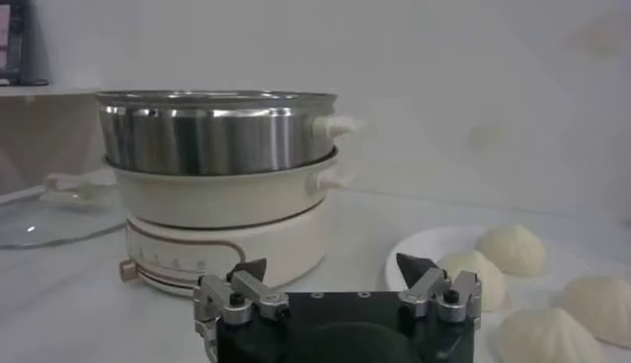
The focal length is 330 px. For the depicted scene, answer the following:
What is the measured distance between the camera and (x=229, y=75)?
0.781 meters

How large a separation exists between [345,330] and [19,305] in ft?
1.371

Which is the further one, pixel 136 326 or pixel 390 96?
pixel 390 96

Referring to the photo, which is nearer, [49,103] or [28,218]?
[28,218]

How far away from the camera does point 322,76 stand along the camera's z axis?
2.322 feet

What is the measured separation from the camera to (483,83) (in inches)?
23.63

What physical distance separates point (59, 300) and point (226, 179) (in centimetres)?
25.3

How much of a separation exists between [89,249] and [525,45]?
78.7cm

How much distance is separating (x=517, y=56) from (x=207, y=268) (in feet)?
2.012

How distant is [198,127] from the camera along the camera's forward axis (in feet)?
0.987

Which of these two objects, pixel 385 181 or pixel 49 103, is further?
pixel 49 103

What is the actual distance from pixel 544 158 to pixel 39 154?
1411 mm

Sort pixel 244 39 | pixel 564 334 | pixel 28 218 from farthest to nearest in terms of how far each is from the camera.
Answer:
pixel 244 39
pixel 28 218
pixel 564 334

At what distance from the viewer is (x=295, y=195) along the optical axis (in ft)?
1.201

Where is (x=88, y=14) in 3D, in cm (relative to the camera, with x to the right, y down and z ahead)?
(-62.3, -46.9, 87.1)

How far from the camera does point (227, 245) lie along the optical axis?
0.342 metres

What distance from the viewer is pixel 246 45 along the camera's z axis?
0.751m

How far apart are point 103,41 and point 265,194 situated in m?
0.853

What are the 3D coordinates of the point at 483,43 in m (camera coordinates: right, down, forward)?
(0.300, -0.260, 0.583)

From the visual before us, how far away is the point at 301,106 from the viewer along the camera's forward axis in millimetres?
348

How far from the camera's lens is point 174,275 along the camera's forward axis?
0.353 m

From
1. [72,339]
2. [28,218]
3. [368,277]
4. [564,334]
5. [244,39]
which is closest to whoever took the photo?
[564,334]

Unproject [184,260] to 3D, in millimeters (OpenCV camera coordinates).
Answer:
(-141, 78, 344)
